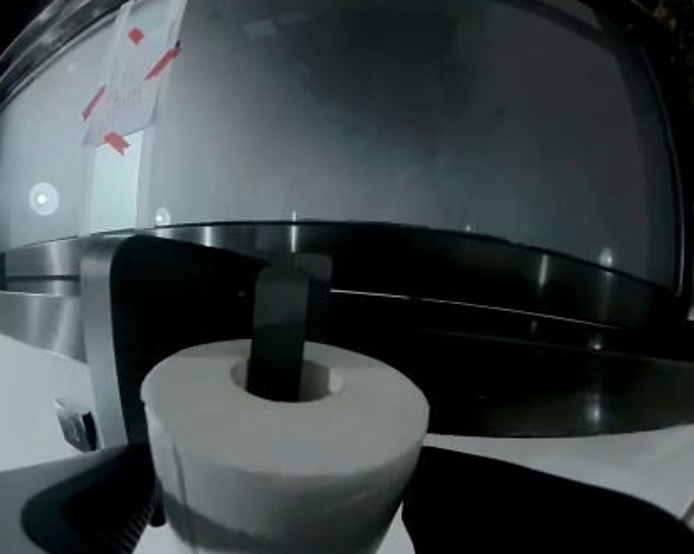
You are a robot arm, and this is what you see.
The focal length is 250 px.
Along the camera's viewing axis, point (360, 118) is 395 millimeters out.
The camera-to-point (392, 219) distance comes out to 400 millimeters.
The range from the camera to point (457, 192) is 399 millimeters.
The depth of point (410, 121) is 395 millimeters.
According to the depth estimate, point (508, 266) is 393 millimeters from the camera.
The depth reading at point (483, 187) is 400 millimeters.
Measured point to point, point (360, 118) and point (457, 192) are 186 millimeters apart.
